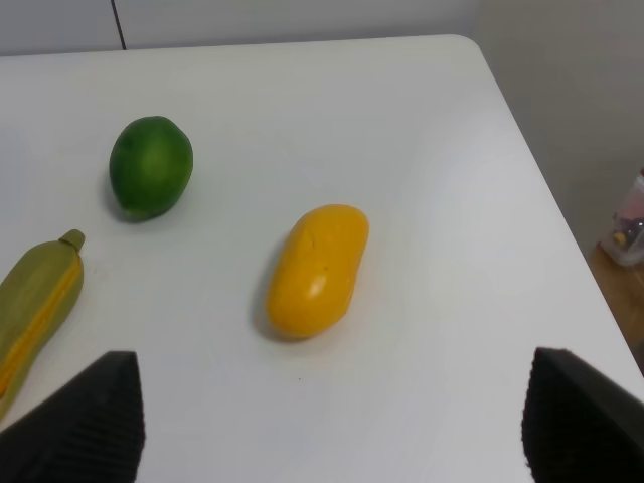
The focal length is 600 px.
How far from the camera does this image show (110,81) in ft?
2.095

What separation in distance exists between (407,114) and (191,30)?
9.92 inches

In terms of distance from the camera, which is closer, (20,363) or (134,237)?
(20,363)

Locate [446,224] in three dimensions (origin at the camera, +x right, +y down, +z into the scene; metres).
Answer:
(0.107, -0.017, 0.513)

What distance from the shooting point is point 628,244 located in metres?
1.449

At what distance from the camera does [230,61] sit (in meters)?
0.661

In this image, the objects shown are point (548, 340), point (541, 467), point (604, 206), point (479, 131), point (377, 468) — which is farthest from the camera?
point (604, 206)

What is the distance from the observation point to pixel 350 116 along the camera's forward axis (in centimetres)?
60.3

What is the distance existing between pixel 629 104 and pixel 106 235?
0.738 meters

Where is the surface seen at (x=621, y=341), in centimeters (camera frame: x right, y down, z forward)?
(21.8, 7.0, 44.3)

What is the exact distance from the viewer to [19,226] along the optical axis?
20.15 inches

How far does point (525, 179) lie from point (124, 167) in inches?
13.63

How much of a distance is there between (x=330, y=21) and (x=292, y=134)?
172 millimetres

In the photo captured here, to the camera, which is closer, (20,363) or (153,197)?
(20,363)

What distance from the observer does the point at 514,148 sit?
0.574 m

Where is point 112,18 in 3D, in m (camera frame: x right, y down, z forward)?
(-0.214, -0.234, 0.632)

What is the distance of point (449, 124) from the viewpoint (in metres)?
0.596

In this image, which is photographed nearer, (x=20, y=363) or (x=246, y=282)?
(x=20, y=363)

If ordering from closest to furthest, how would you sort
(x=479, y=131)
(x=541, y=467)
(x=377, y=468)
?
(x=541, y=467)
(x=377, y=468)
(x=479, y=131)

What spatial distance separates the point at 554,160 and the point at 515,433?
64.8 centimetres

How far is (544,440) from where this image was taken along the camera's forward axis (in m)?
0.107

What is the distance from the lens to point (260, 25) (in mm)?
667

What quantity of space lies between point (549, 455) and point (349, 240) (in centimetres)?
34.6
